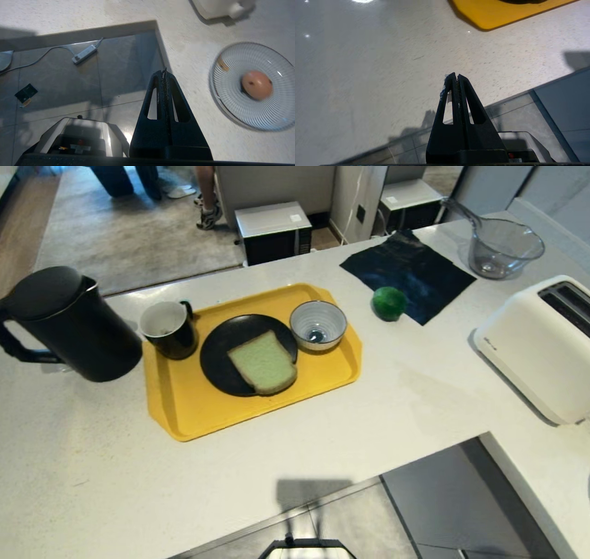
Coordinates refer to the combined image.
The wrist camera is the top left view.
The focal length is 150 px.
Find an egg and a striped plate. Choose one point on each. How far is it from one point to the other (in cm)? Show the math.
Egg: pixel (256, 84), depth: about 27.4 cm
Striped plate: pixel (233, 96), depth: about 29.9 cm
Offset in the image plane: about 3.9 cm
Depth offset = 29.9 - 27.4 = 2.5 cm
Straight-line distance = sqrt(offset in the image plane^2 + depth offset^2) = sqrt(3.9^2 + 2.5^2) = 4.6 cm
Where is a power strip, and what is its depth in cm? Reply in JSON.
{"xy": [84, 53], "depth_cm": 125.6}
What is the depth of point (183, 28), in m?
0.36
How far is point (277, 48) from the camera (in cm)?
36.1
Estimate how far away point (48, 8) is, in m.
0.36
